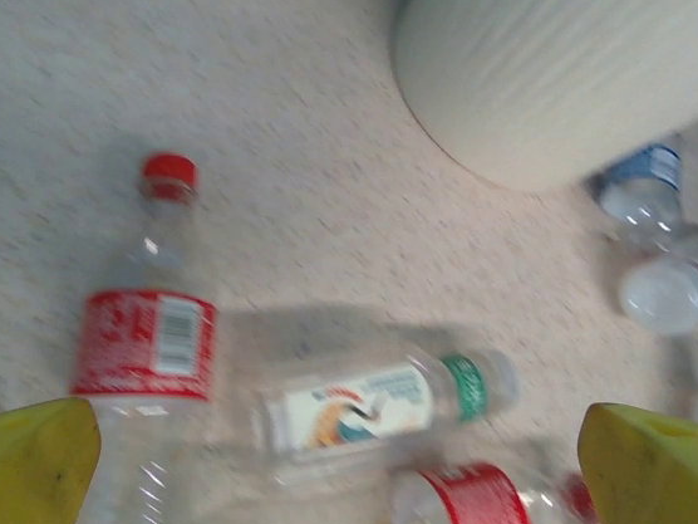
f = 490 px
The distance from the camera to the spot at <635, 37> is 9.9 inches.
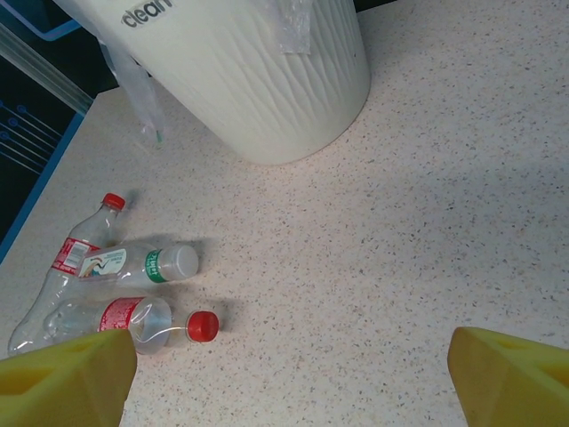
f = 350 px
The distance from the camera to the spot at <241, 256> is 16.1 inches.
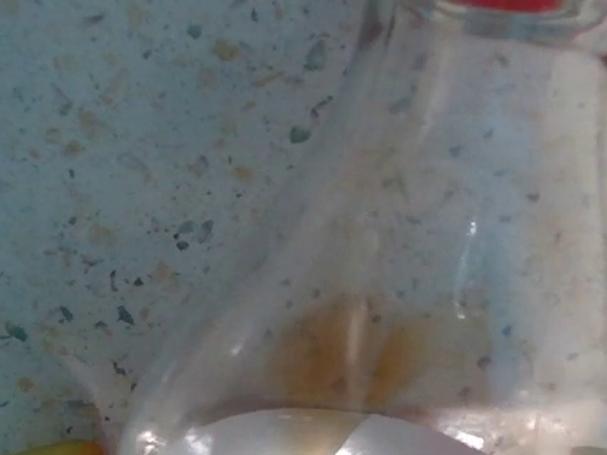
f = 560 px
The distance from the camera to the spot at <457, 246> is 3.6 inches.
